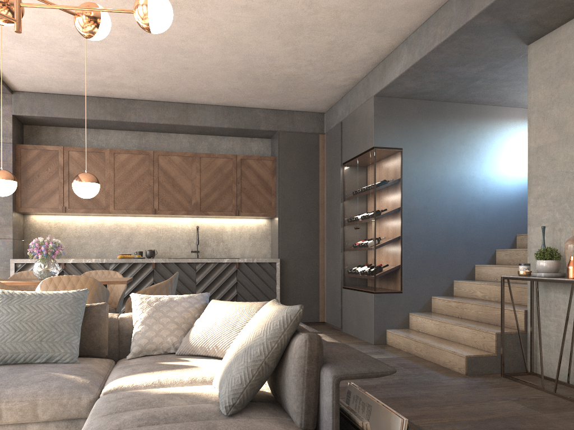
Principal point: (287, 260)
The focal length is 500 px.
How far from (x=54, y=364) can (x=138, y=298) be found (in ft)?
2.15

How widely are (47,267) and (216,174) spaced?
304 cm

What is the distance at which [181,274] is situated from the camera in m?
6.59

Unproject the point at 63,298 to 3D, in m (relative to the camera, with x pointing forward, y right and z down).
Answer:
(2.93, -1.32, 0.23)

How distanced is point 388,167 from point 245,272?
2442 mm

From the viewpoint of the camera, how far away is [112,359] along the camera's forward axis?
10.3 feet

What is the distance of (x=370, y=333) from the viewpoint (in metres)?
5.56

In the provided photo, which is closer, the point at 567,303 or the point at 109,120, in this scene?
the point at 567,303

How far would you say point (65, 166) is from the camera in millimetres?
6441

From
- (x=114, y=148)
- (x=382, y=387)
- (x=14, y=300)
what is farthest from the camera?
(x=114, y=148)

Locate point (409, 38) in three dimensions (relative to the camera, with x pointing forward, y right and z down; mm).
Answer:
(4654, 1152, -2089)

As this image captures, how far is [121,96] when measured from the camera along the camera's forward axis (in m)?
6.40

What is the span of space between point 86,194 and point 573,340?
4.19 metres

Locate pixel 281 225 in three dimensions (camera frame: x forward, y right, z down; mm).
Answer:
(6962, -75, -492)

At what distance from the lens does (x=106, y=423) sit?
1807 millimetres

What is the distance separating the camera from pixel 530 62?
415cm

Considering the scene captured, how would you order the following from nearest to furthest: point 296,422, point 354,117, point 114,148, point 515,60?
1. point 296,422
2. point 515,60
3. point 354,117
4. point 114,148

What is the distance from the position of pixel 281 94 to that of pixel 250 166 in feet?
3.69

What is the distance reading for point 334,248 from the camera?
21.9 ft

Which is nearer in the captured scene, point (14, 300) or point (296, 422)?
point (296, 422)

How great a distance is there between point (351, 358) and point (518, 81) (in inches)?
172

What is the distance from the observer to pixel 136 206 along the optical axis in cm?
666
